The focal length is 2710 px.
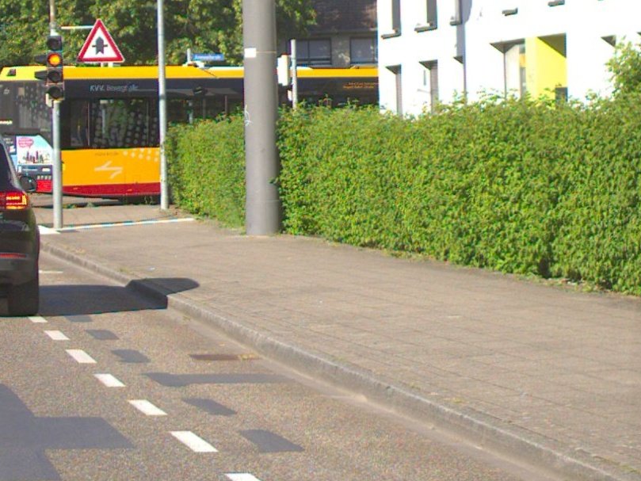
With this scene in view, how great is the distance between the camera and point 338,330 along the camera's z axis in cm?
1948

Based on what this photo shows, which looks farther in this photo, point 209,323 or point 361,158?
point 361,158

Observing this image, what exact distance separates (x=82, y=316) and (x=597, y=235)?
4.49m

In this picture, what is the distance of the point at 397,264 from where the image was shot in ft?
88.2

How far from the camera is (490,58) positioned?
4160 centimetres

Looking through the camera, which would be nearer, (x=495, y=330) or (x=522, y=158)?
(x=495, y=330)

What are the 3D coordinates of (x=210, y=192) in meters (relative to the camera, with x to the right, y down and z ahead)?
(-1.95, -0.86, 48.07)

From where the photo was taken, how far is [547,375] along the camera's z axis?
15.8m

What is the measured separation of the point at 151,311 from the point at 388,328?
446cm

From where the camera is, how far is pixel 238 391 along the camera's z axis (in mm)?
16315

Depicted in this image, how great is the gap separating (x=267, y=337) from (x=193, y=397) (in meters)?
4.55

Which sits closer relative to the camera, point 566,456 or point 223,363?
point 566,456

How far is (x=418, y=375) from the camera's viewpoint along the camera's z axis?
636 inches

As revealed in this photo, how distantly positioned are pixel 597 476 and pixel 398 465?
1116 millimetres

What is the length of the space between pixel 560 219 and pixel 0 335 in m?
5.95

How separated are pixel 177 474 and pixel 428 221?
18358 millimetres

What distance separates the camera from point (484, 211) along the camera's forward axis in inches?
1074

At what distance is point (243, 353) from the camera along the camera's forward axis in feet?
64.1

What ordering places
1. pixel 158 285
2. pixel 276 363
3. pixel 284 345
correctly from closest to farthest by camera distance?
pixel 276 363 → pixel 284 345 → pixel 158 285

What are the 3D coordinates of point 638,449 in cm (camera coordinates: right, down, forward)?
(144, 94, 1235)

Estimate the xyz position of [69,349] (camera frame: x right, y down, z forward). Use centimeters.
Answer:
(-181, 78, 1953)

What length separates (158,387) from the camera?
654 inches

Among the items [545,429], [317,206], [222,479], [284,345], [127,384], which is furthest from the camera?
[317,206]
